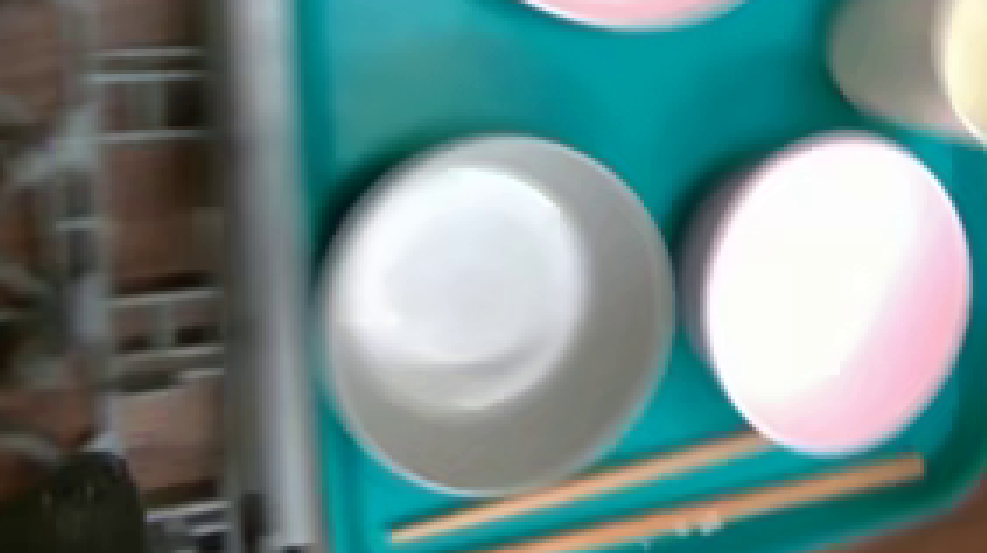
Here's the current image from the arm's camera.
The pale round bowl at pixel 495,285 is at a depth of 421 millimetres.
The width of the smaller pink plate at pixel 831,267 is 114 millimetres.
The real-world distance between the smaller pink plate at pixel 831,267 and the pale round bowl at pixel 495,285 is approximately 141 millimetres.
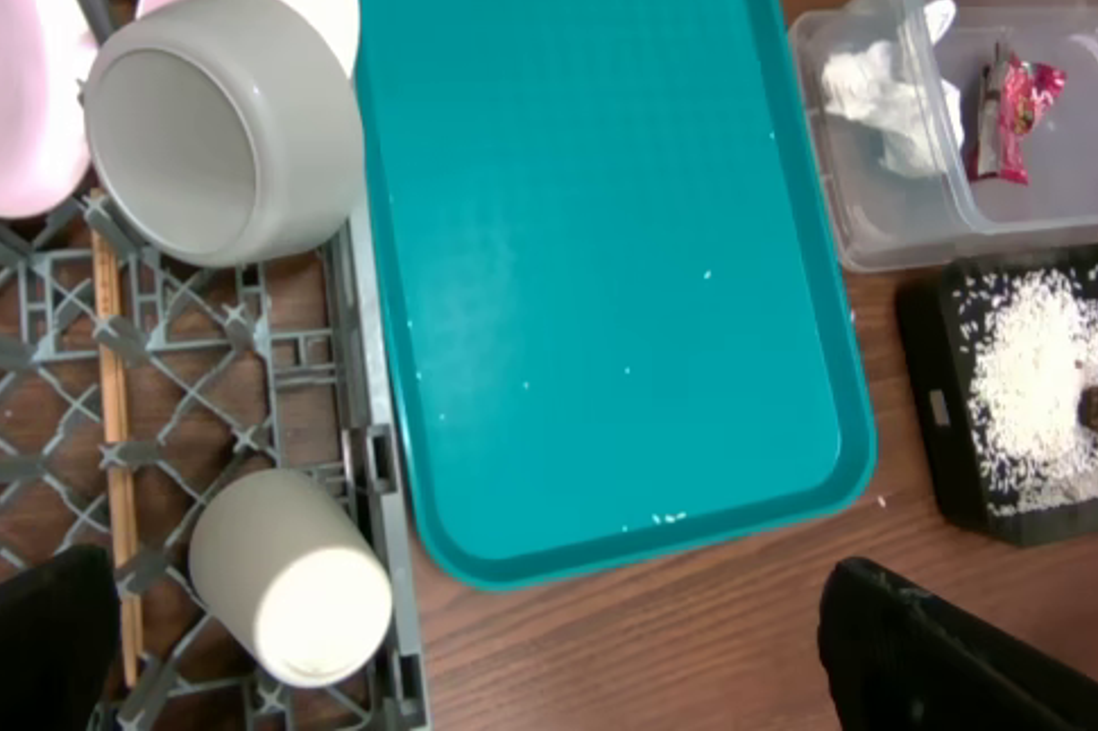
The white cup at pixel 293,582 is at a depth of 280 millimetres.
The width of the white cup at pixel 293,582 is 62 millimetres.
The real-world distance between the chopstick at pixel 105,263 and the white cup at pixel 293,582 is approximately 189 millimetres.
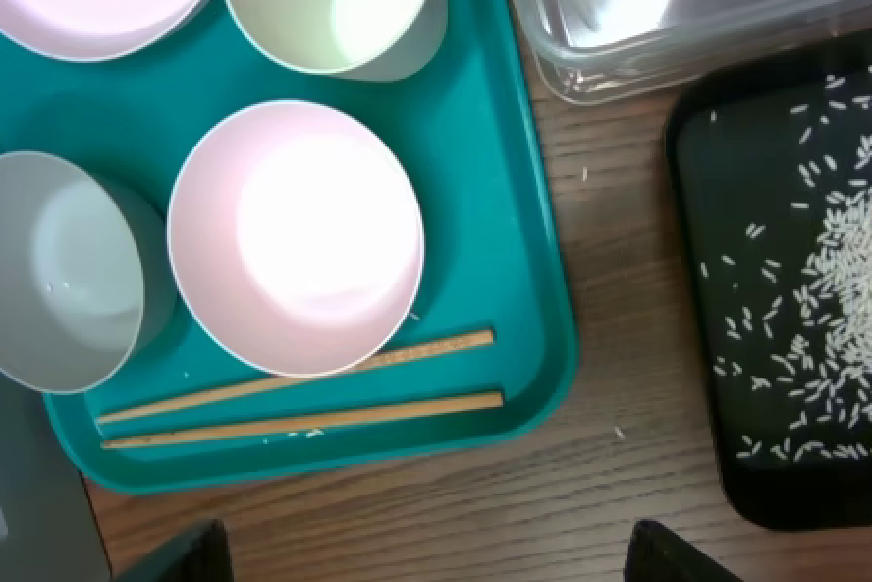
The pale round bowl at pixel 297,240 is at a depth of 318 millimetres.
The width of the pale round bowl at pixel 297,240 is 117 millimetres.
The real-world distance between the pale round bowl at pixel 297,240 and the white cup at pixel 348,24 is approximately 105 millimetres.
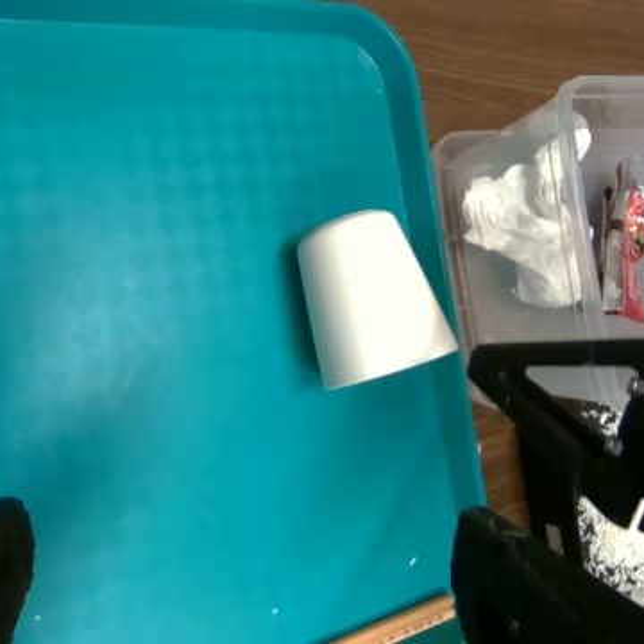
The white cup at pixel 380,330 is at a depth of 303 millimetres.
